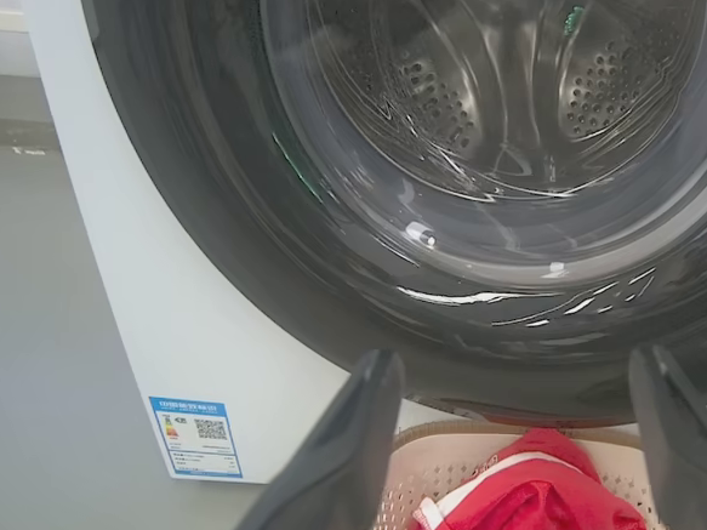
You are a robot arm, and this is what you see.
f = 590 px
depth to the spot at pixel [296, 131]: 17 inches
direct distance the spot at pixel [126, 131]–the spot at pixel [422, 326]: 9 inches
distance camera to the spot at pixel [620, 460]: 20 inches
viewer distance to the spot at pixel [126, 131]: 17 inches
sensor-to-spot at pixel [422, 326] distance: 18 inches
